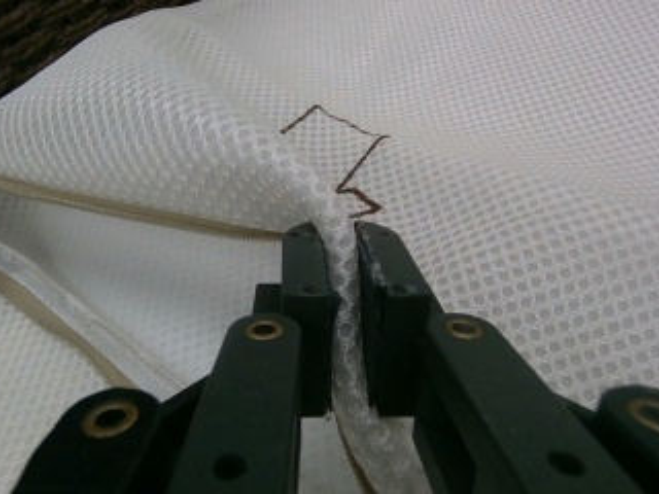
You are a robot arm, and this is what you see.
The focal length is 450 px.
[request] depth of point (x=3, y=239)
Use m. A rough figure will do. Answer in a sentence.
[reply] From the viewpoint of this photo, point (x=3, y=239) is 0.16 m away.
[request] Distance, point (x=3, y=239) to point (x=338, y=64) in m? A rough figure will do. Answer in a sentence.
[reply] distance from point (x=3, y=239) to point (x=338, y=64) is roughly 0.16 m
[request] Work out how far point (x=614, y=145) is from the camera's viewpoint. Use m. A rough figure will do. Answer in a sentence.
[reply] Point (x=614, y=145) sits 0.17 m from the camera.
